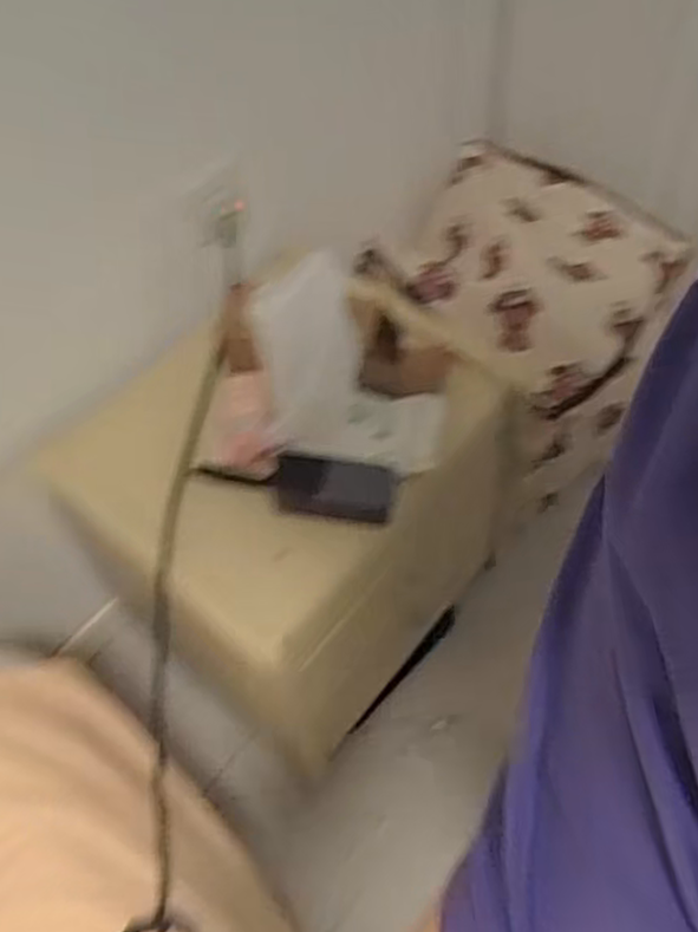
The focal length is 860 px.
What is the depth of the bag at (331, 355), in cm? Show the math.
Opposite edges: (260, 286), (405, 477)
Actual span ~ 26.9 cm
Span in the image = sqrt((405 - 260)**2 + (477 - 286)**2) = 240 px
Depth = focal length * actual span / span in the image = 860 * 26.9 / 240 = 96.4 cm
